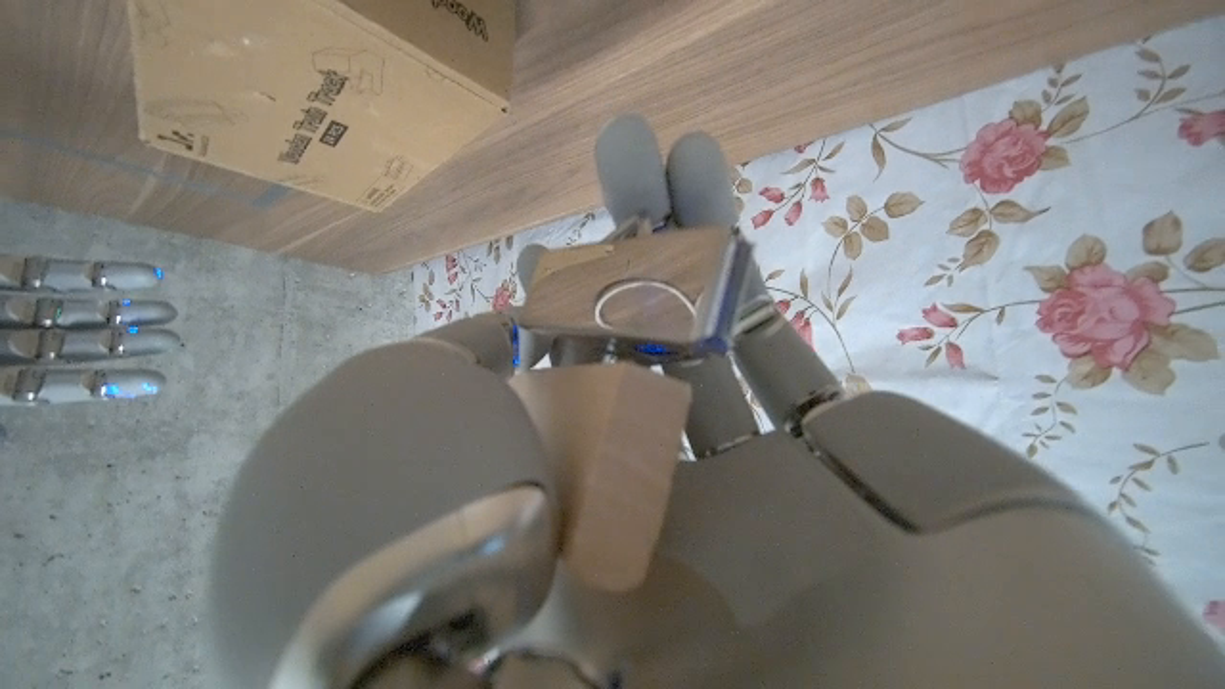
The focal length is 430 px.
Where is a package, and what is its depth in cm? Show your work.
Position in the image: (320, 94)
Endpoints: (138, 105), (506, 105)
Apparent span = 506 − 138 = 368 px
Actual span ≈ 20.8 cm
Depth = focal length × actual span ÷ apparent span = 430 × 20.8 ÷ 368 = 24.3 cm
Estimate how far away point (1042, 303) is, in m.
0.29
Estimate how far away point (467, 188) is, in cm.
48.5
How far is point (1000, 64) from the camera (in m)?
0.30
